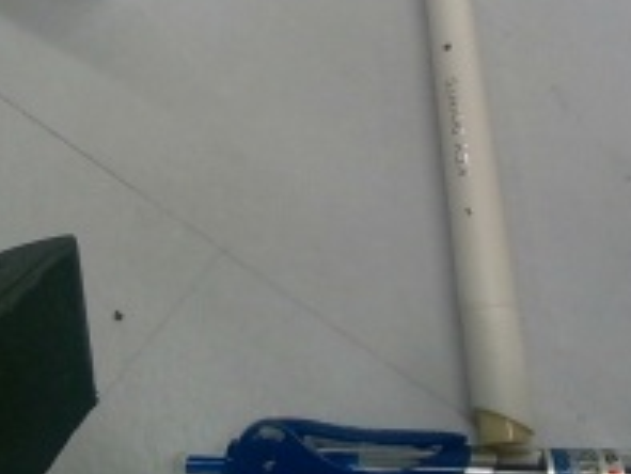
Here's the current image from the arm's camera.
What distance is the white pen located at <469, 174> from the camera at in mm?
around 163 millimetres
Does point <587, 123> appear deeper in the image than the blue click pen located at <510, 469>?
yes
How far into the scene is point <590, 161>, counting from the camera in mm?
around 173 millimetres
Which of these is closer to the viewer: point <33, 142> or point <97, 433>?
point <97, 433>
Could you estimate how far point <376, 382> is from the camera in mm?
around 158 millimetres
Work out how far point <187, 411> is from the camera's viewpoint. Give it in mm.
around 160 millimetres
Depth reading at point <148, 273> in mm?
around 174 millimetres
